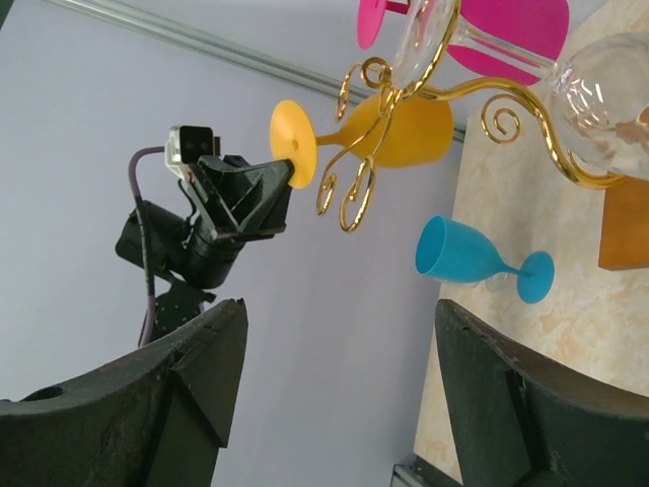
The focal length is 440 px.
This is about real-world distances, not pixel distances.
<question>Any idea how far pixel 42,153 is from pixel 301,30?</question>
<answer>52.3 cm</answer>
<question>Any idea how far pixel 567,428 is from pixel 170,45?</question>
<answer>100.2 cm</answer>
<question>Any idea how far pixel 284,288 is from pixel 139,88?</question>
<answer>48.1 cm</answer>
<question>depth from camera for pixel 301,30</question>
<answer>82.1 cm</answer>
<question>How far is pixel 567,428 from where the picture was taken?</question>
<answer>5.9 cm</answer>
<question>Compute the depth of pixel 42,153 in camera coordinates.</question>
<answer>81.7 cm</answer>
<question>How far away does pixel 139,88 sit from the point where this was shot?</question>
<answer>87.2 cm</answer>
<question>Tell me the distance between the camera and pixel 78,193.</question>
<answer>81.7 cm</answer>
